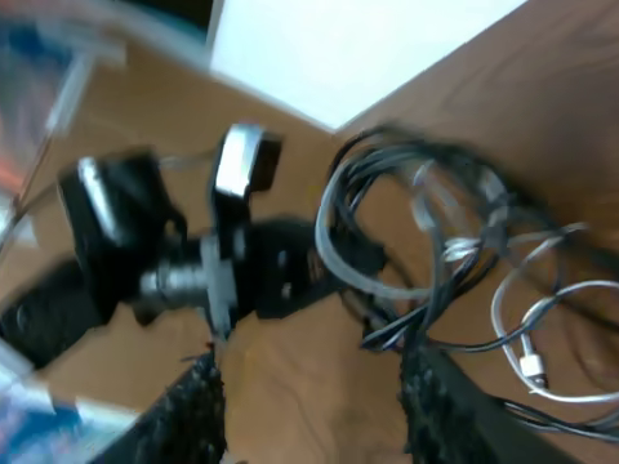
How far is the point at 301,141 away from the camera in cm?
106.0

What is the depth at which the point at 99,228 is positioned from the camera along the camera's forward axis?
0.945ft

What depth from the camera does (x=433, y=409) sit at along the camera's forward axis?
73mm

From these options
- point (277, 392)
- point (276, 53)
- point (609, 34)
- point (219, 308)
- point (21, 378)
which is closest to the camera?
point (219, 308)

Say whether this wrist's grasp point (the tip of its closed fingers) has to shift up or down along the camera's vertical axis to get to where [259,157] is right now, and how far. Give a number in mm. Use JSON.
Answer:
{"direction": "up", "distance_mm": 83}

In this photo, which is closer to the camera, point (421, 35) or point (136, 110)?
point (421, 35)

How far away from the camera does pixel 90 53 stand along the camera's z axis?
3.041 ft

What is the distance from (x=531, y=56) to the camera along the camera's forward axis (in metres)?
0.454

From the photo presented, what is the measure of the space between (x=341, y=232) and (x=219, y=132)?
810mm

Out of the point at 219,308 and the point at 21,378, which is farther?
the point at 21,378

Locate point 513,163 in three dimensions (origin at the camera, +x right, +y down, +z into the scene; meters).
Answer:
(0.202, -0.068, 0.418)

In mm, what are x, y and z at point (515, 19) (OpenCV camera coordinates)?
(249, -257, 509)

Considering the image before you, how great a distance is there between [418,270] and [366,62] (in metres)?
0.430

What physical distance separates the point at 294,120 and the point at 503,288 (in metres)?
0.787

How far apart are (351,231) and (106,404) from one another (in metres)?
0.881

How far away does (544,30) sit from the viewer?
0.451m

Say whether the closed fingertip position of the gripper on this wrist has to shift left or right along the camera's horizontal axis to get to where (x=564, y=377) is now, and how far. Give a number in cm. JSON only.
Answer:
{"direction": "right", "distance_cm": 17.8}

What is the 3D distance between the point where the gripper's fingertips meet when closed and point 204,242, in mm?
172

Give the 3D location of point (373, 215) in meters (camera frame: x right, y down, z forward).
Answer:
(0.101, -0.026, 0.671)

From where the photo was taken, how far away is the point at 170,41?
0.970 meters

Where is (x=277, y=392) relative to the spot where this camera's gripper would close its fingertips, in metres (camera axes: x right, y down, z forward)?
(-0.055, 0.259, 0.668)

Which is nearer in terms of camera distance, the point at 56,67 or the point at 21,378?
the point at 21,378

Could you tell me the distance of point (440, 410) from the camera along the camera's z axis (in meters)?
0.070

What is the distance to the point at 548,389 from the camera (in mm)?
297

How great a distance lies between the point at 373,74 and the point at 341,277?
0.621m

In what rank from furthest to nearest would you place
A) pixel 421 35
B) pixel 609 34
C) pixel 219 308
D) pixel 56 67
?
pixel 56 67 > pixel 421 35 > pixel 609 34 > pixel 219 308

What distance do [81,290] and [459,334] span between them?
0.325m
